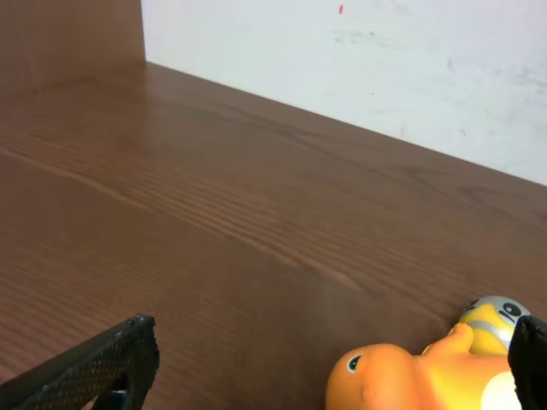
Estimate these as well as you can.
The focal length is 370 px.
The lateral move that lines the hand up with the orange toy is 6.9cm right.
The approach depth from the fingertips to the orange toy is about 7.4cm.
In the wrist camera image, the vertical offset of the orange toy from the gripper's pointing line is 10.9cm down.
